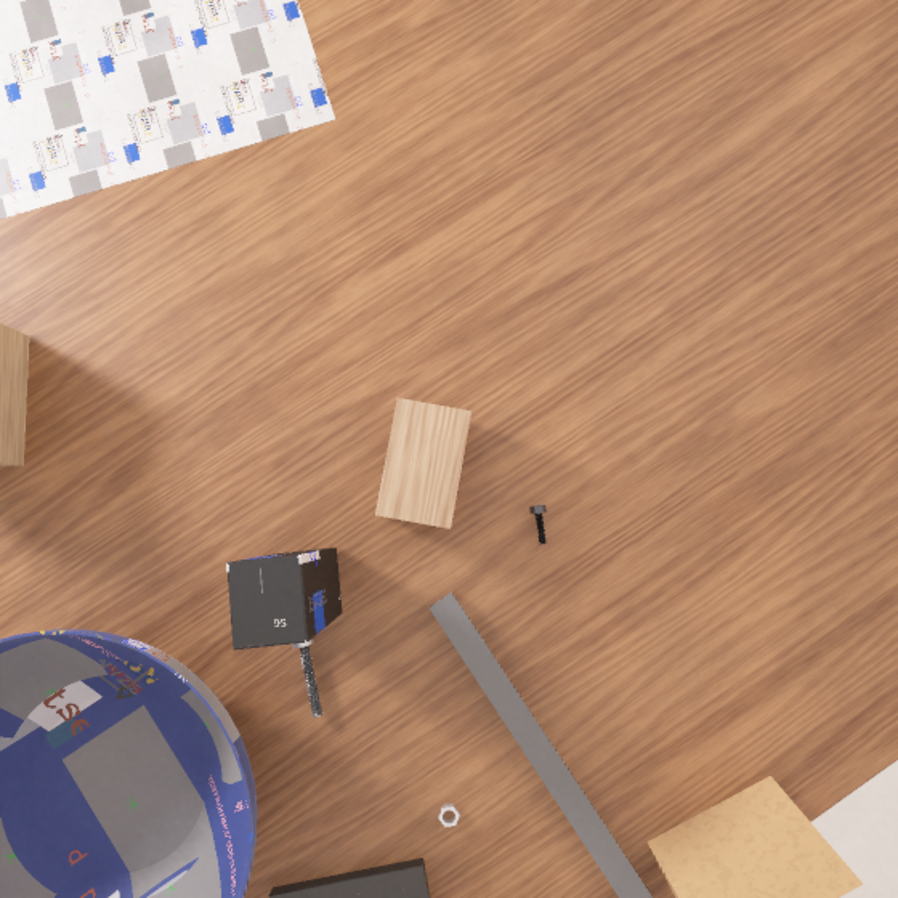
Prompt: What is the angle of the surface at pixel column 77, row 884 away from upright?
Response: 47°

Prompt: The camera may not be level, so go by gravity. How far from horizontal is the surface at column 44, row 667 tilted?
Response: 54°

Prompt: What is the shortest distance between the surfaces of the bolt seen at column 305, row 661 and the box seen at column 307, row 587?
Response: 1.0 cm

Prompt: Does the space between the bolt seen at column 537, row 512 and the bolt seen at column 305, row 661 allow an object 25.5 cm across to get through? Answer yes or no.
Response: no

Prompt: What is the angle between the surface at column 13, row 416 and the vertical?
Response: 0°

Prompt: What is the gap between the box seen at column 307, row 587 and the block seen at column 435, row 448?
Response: 3.0 cm

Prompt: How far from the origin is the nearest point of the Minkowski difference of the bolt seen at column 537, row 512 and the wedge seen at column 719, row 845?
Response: 16.3 cm

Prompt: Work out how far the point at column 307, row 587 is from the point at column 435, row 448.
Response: 10.1 cm

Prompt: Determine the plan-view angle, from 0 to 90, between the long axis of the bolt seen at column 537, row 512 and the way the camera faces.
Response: 9°

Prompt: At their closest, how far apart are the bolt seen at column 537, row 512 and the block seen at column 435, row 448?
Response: 4.0 cm

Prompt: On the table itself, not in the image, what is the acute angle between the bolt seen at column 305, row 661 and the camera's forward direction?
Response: 14°

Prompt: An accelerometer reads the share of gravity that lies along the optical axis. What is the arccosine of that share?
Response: 5°

